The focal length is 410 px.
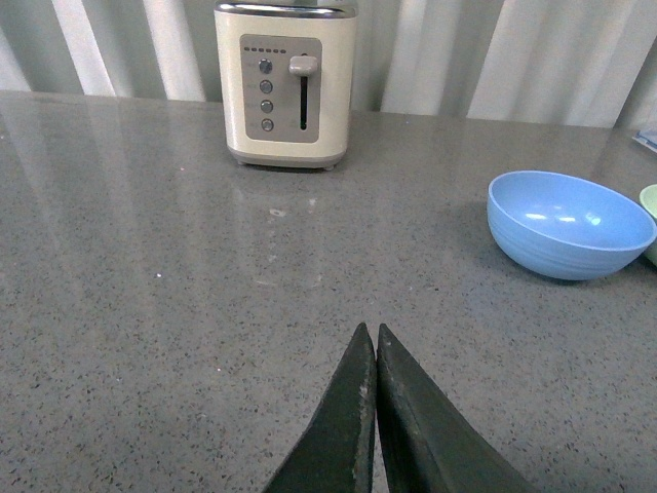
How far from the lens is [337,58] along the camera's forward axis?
0.422m

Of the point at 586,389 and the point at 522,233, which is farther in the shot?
the point at 522,233

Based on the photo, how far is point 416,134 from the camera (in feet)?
2.163

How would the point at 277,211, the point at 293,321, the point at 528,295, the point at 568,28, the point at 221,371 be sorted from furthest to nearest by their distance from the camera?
the point at 568,28, the point at 277,211, the point at 528,295, the point at 293,321, the point at 221,371

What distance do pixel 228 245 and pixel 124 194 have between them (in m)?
0.163

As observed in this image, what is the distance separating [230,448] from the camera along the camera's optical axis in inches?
8.72

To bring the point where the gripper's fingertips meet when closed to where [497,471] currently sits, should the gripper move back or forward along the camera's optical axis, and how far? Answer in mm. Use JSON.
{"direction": "back", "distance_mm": 43}

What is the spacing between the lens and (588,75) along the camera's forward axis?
0.692m

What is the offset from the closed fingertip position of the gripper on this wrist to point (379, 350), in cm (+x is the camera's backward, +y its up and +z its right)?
(1.3, 0.0, 0.2)

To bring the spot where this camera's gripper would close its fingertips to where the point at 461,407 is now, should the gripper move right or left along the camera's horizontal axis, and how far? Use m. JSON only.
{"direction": "right", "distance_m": 0.072}

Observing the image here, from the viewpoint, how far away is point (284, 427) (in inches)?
9.16

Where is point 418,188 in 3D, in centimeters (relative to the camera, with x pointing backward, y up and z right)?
(-49.3, 7.7, 10.8)

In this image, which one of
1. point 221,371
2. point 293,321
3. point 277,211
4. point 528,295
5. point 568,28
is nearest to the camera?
point 221,371

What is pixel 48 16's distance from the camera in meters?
0.678

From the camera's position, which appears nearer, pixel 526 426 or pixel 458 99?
pixel 526 426

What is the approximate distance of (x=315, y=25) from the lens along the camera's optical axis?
40.2cm

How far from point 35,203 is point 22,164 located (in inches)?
4.69

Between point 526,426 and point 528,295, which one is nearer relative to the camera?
point 526,426

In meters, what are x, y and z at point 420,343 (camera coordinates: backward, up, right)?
(-0.290, -0.064, 0.065)

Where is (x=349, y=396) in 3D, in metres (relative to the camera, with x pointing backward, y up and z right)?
(-0.073, -0.026, 0.004)

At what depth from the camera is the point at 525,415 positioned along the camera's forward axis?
0.808 ft

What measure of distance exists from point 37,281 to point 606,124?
882 mm

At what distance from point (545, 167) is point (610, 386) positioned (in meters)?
0.383

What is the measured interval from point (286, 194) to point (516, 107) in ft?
1.691

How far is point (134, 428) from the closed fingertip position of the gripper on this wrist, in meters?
0.189

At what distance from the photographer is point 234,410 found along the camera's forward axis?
0.240 m

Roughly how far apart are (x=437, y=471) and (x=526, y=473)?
0.203 metres
